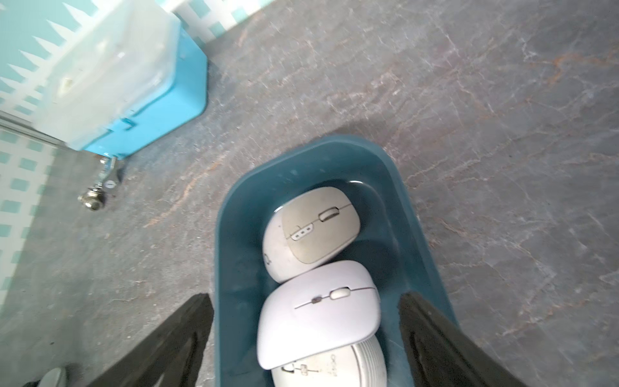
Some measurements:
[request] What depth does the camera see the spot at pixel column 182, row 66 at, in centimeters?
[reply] 34 centimeters.
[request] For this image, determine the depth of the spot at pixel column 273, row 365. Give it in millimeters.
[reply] 161 millimeters.
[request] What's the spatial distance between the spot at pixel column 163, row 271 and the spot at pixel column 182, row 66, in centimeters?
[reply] 29 centimeters.
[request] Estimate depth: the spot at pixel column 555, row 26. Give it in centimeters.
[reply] 19 centimeters.
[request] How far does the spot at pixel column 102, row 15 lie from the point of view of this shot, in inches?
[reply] 17 inches.
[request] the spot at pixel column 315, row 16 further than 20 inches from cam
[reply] No.
